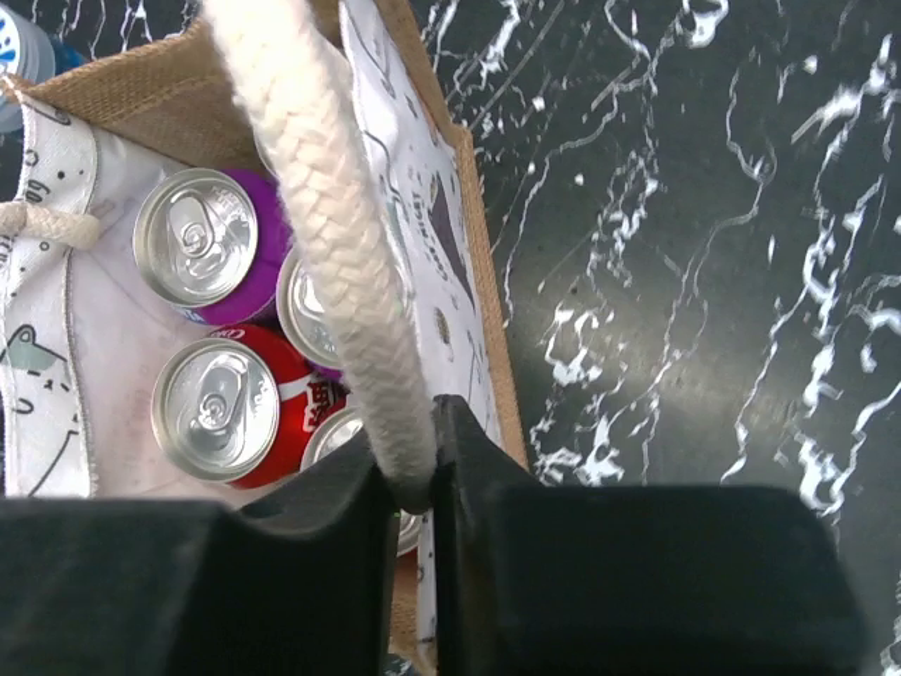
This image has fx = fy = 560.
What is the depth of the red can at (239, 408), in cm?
21.6
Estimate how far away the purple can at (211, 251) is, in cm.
21.3
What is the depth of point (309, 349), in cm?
19.6
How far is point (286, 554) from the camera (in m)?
0.04
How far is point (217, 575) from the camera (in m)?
0.04
